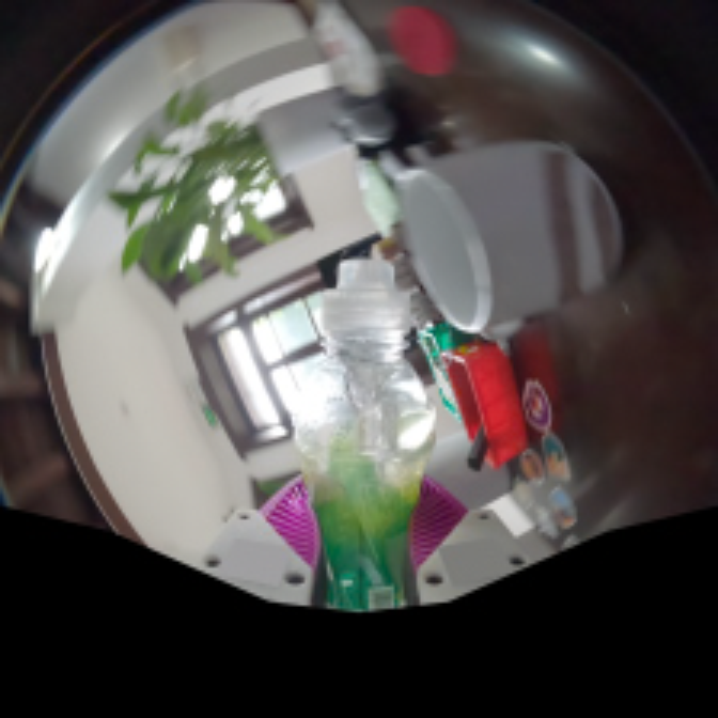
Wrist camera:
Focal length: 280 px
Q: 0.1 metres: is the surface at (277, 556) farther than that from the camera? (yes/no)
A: no
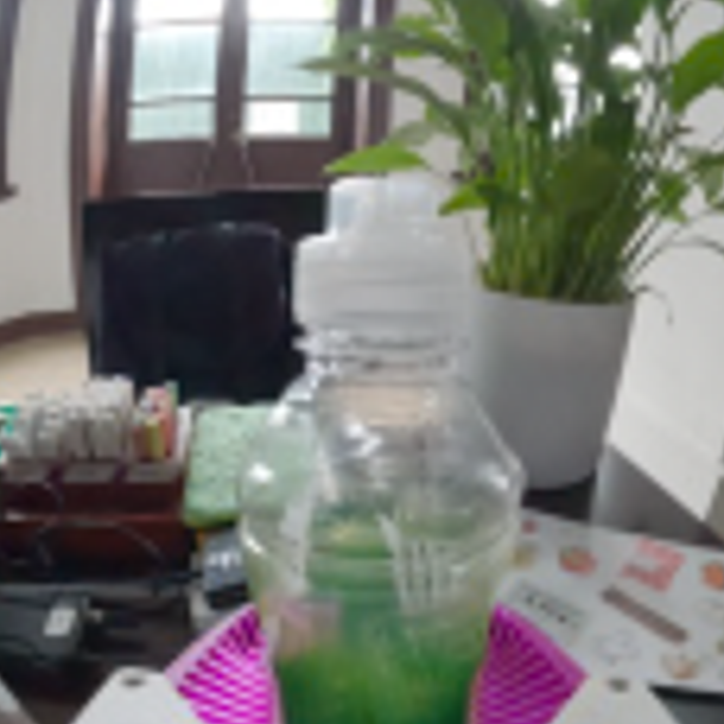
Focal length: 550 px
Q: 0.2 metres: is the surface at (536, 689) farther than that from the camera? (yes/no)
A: no
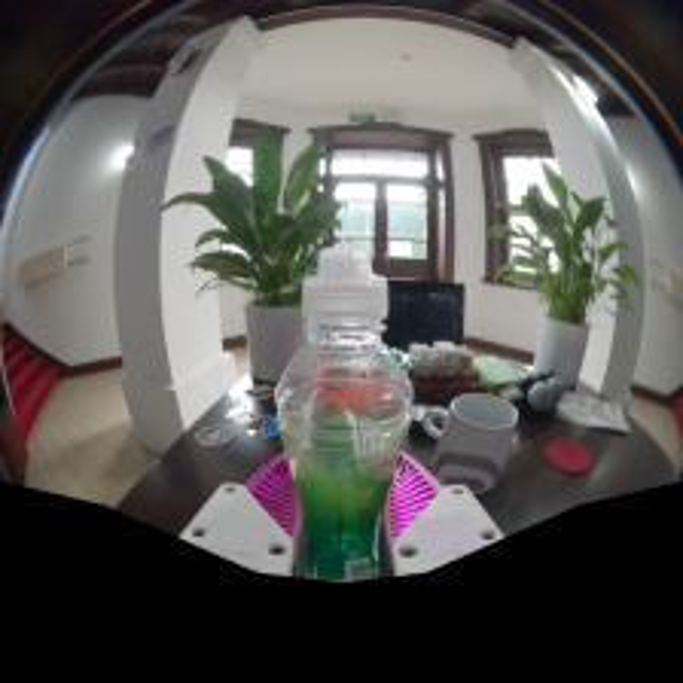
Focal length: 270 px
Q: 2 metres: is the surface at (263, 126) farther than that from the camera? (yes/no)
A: yes
